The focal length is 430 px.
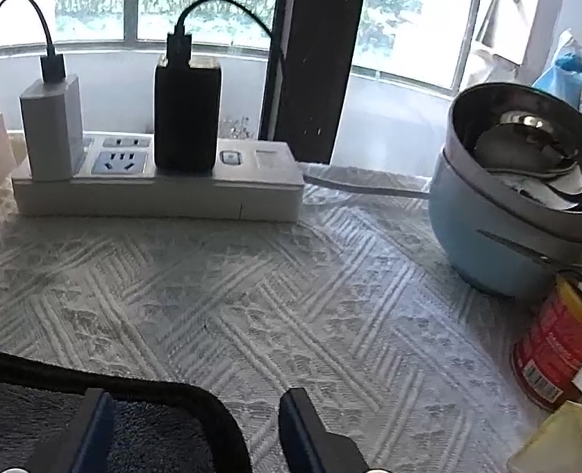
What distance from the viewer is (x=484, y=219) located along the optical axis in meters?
0.22

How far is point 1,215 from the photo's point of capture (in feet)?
0.76

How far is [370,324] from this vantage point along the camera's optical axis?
22.2 cm

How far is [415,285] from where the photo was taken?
0.843 ft

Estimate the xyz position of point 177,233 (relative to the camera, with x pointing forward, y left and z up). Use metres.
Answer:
(0.253, 0.068, 0.003)

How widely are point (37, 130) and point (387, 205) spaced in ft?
0.82

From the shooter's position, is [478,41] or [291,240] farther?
[478,41]

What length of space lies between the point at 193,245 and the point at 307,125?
0.23m

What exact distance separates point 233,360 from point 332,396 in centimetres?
4.8

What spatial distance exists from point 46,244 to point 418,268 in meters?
0.23

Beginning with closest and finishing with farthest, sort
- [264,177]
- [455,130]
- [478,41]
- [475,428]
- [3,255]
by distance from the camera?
[475,428] → [3,255] → [455,130] → [264,177] → [478,41]

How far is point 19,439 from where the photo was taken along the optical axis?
0.12m

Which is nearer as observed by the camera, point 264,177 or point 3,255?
point 3,255

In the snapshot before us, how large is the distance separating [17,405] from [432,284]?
0.24m

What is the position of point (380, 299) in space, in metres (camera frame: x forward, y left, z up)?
(0.239, -0.052, -0.035)

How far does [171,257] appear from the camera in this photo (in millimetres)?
234

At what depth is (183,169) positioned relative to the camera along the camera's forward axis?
0.26m

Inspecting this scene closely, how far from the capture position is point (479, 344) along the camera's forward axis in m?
0.23

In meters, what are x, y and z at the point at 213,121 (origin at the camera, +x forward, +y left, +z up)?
(0.249, 0.044, 0.070)

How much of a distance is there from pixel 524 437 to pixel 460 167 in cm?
14.7

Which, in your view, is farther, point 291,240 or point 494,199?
point 291,240

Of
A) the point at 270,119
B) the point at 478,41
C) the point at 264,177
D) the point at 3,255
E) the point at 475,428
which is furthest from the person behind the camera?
the point at 478,41

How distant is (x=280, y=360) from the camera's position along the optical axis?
0.19m
